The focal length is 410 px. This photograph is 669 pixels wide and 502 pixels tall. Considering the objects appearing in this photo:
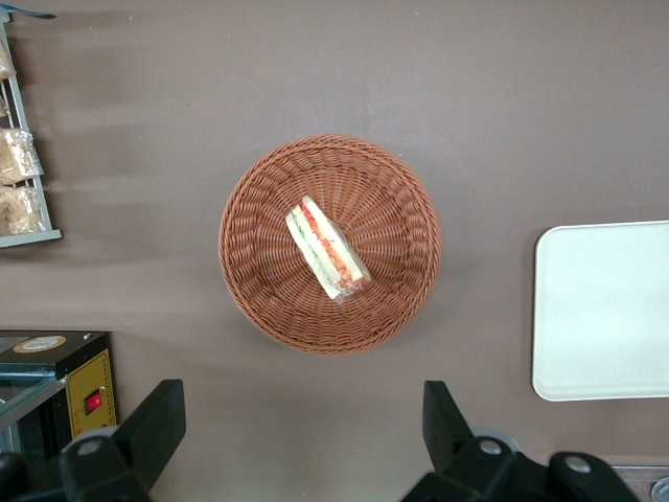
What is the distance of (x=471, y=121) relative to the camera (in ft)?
1.81

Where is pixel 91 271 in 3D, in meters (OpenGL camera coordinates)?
(-0.372, -0.023, -0.610)

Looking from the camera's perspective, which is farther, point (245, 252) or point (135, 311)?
point (135, 311)

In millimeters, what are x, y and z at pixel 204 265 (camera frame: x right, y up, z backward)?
(-197, -13, -601)

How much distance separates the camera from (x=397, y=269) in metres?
0.57

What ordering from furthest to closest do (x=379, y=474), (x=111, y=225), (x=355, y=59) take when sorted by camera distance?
1. (x=379, y=474)
2. (x=111, y=225)
3. (x=355, y=59)

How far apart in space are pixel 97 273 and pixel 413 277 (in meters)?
0.47

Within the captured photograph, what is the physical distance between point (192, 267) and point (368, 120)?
33.1 cm

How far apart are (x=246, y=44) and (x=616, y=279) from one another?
615 mm

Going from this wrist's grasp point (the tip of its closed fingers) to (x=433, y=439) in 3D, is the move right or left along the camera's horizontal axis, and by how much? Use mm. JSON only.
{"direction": "right", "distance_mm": 43}

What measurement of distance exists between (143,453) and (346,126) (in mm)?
506

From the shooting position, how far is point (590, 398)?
61.1cm

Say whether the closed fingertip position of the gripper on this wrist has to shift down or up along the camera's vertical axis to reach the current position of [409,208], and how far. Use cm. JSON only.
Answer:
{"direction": "up", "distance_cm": 11.6}

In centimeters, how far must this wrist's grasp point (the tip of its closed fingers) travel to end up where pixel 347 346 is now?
39.9

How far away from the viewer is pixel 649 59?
52.9cm

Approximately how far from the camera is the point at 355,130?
1.833 feet

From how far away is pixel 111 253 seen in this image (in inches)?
23.78

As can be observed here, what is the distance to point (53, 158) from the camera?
58.3 centimetres

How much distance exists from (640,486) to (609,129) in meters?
0.55

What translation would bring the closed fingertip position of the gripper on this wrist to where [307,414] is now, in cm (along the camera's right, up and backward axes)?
(-3.4, -19.6, -47.3)

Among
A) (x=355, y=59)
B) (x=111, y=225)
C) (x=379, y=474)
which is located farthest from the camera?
(x=379, y=474)

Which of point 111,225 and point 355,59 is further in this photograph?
point 111,225

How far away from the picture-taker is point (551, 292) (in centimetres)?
58.5

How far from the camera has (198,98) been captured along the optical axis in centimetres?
56.0

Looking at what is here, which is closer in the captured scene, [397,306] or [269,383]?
[397,306]

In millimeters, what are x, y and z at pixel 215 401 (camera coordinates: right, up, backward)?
(-192, -228, -638)

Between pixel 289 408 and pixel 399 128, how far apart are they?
1.484ft
